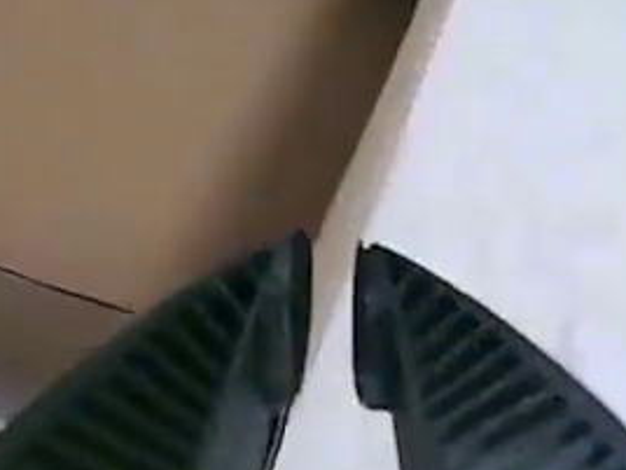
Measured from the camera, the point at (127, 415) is 10.6cm away.
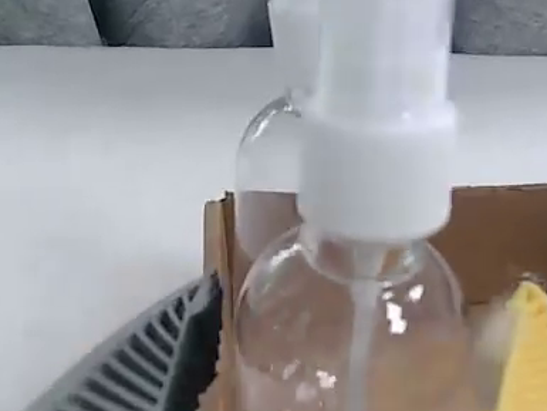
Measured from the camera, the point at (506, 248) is 23.5cm away.
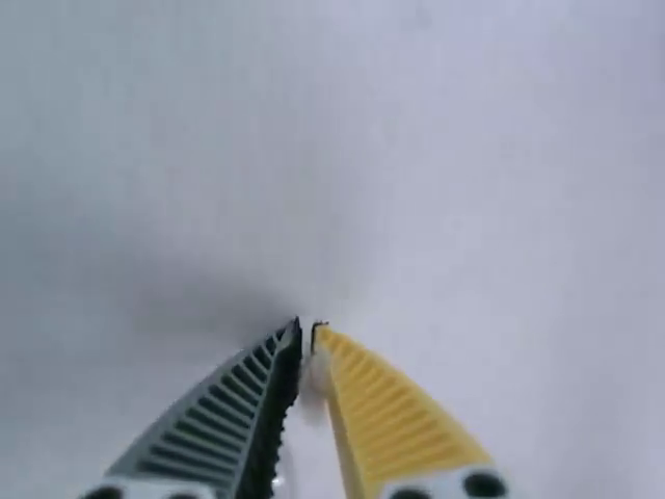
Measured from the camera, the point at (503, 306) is 16.6cm away.
